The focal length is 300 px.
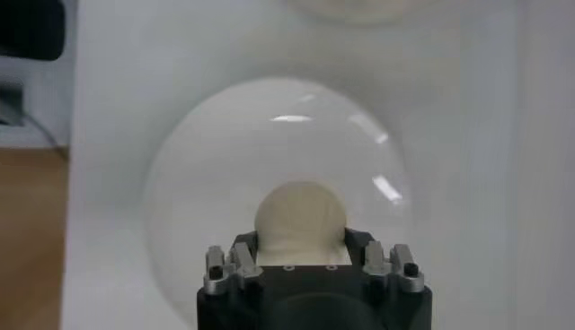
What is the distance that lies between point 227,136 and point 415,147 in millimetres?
251

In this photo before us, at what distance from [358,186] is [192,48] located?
10.05 inches

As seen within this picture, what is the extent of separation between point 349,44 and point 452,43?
6.21 inches

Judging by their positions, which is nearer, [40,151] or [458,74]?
[458,74]

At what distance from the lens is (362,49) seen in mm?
384

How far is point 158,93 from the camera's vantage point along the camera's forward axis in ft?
1.076

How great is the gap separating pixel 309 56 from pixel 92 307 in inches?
14.85

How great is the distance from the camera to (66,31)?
0.748 metres

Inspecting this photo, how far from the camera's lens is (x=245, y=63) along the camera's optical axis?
35.0 centimetres

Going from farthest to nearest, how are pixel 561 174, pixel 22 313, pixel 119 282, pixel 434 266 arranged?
pixel 22 313 → pixel 561 174 → pixel 434 266 → pixel 119 282

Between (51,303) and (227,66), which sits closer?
(227,66)

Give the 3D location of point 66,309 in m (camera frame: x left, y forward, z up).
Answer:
(0.234, 0.308, -0.147)

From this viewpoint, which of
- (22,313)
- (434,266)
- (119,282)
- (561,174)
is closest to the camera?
(119,282)

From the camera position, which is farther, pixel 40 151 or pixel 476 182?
pixel 40 151

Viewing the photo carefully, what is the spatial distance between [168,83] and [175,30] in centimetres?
6.2

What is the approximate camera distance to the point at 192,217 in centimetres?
33.1

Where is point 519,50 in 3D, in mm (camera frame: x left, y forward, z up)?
(-346, 440, 180)

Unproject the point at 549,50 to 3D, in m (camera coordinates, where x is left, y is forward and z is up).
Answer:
(-0.398, 0.449, 0.184)

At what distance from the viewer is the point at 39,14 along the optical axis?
28.61 inches

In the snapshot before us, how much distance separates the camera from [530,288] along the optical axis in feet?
1.474

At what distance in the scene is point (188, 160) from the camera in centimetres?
32.4

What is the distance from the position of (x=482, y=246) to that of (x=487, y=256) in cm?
1.9

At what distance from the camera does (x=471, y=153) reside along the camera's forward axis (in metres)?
0.424
